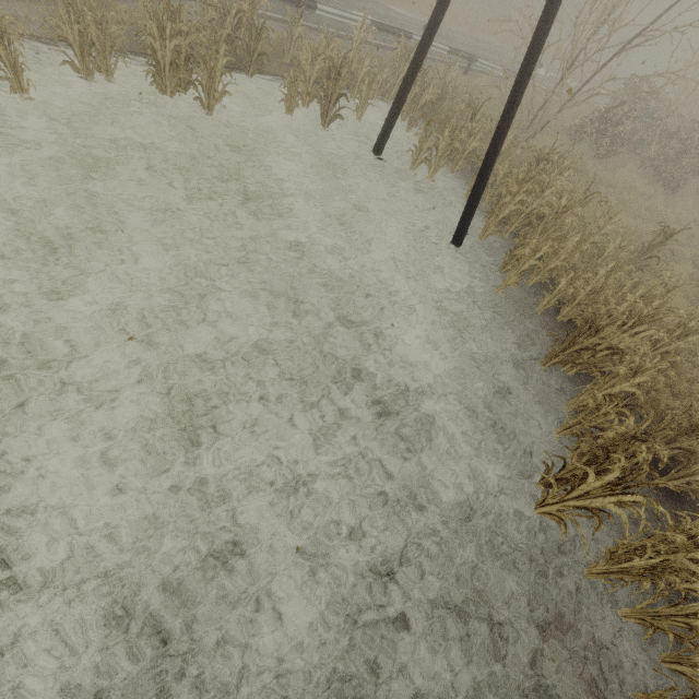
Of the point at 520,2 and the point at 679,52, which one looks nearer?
the point at 520,2

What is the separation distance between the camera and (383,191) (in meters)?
9.16

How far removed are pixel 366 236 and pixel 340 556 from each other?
6.22 meters

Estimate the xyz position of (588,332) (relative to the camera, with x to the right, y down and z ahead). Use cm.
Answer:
(424, -30, 621)

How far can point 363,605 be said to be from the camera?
3.87 m

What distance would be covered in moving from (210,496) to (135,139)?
7.37 m

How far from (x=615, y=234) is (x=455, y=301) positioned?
854 cm

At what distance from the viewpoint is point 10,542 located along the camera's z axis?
3.29 metres

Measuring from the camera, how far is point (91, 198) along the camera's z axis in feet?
19.6

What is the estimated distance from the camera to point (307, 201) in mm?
7871

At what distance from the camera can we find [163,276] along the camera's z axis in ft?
18.1

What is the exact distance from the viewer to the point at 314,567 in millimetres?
3930

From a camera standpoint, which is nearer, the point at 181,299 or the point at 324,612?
the point at 324,612

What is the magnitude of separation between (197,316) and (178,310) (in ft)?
0.90

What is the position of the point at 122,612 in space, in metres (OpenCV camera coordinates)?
(-2.11, 2.45, 3.26)

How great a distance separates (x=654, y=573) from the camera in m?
4.07

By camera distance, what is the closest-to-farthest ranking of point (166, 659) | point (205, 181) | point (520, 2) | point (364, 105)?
point (166, 659) < point (205, 181) < point (364, 105) < point (520, 2)

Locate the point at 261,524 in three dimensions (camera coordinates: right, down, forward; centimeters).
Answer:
(-101, 201, 401)

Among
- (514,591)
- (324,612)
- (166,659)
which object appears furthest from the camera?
(514,591)

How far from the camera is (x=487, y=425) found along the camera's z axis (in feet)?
19.2

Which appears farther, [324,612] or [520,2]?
[520,2]

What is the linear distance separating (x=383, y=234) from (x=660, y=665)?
27.1 feet
